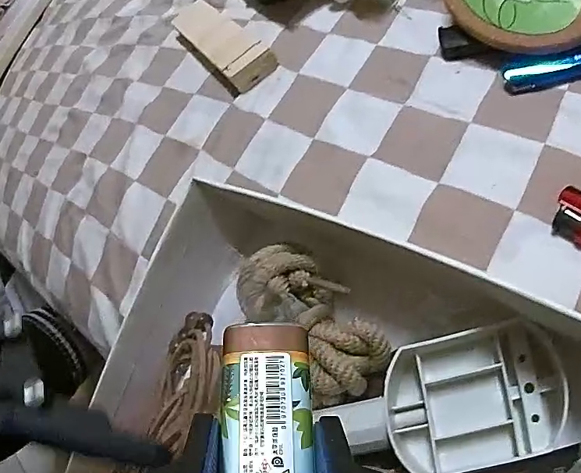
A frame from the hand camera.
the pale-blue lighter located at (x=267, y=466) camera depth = 10 cm
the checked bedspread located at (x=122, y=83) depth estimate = 38 cm
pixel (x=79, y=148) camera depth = 38 cm
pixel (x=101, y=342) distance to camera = 29 cm
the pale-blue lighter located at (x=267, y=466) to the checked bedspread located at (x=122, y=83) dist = 36 cm
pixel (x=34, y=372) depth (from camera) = 14 cm
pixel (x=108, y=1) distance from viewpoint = 49 cm
